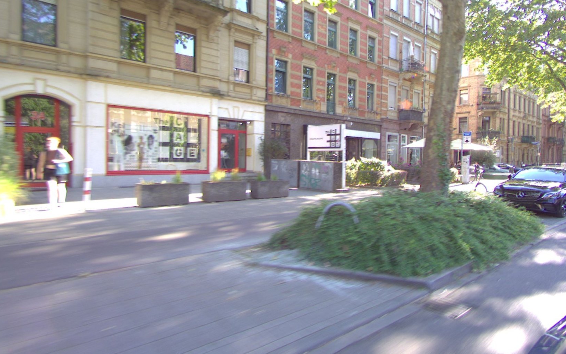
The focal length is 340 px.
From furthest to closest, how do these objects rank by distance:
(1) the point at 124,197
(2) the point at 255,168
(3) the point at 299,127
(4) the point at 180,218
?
(3) the point at 299,127 > (2) the point at 255,168 > (1) the point at 124,197 > (4) the point at 180,218

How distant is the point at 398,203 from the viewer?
557cm

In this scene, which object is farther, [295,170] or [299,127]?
[299,127]

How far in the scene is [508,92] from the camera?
45.2 m

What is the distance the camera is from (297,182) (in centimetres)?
1624

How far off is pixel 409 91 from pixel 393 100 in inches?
95.3

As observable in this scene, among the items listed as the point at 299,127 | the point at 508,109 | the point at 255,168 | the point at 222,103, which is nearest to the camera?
the point at 222,103

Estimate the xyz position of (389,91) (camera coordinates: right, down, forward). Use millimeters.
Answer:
(8522, -6555, 27278)

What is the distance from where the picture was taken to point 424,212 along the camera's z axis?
547 cm

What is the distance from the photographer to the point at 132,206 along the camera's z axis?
29.9ft

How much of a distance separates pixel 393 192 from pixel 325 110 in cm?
1655

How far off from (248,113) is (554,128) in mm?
66211

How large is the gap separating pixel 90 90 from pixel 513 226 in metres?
14.4

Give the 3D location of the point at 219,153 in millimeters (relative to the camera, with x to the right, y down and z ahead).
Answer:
(-3442, -1215, 18378)

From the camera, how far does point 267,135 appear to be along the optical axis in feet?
64.1

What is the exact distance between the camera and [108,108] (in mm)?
14781

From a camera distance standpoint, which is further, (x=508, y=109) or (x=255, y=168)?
(x=508, y=109)

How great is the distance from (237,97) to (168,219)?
11492 mm

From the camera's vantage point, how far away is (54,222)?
693 cm

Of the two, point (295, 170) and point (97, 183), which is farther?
point (295, 170)

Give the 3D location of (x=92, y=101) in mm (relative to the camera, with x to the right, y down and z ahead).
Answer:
(-7577, -2893, 13484)

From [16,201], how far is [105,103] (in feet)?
18.7

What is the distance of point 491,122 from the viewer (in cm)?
4373
